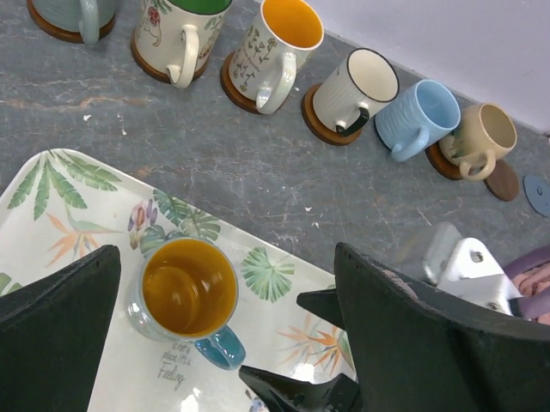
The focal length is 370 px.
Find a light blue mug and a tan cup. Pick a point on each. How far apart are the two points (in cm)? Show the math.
Light blue mug: pixel (418, 119), depth ≈ 54.8 cm
Tan cup: pixel (483, 139), depth ≈ 57.4 cm
Offset across the image ≈ 11.8 cm
Depth offset = 57.4 - 54.8 = 2.6 cm
Total distance = sqrt(offset across the image^2 + depth offset^2) = sqrt(11.8^2 + 2.6^2) = 12.1 cm
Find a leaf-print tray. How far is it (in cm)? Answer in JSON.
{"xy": [73, 206], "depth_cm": 40.9}
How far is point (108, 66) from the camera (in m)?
0.486
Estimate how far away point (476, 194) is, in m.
0.666
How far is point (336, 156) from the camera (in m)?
0.576
